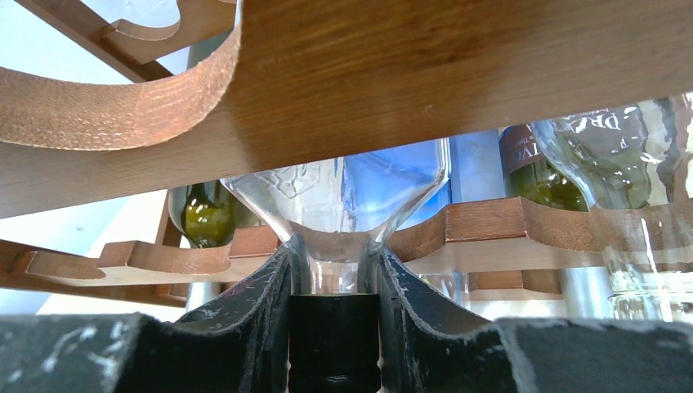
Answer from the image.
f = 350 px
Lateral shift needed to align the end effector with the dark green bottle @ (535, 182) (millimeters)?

114mm to the right, more or less.

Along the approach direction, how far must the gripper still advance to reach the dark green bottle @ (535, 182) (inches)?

About 2.3in, forward only.

